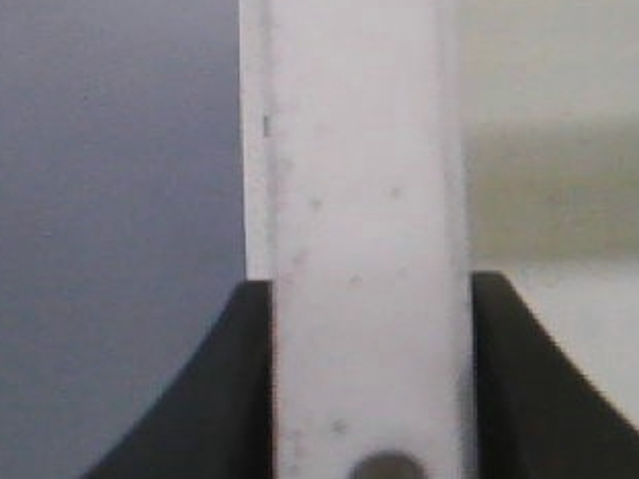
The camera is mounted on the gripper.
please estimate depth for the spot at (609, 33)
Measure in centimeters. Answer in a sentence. From the viewpoint of this photo, the spot at (609, 33) is 29.8 centimeters away.
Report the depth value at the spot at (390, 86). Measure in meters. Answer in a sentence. The camera sees the spot at (390, 86) at a depth of 0.092 meters.
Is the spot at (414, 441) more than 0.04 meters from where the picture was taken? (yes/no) Yes.
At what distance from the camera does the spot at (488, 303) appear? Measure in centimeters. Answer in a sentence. The spot at (488, 303) is at a depth of 10.5 centimeters.
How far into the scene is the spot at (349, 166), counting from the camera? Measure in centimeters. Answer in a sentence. Along the camera's viewing axis, the spot at (349, 166) is 9.2 centimeters out.
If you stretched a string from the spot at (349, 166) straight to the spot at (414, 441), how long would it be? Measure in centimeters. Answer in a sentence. The estimated distance from the spot at (414, 441) to the spot at (349, 166) is 2.4 centimeters.
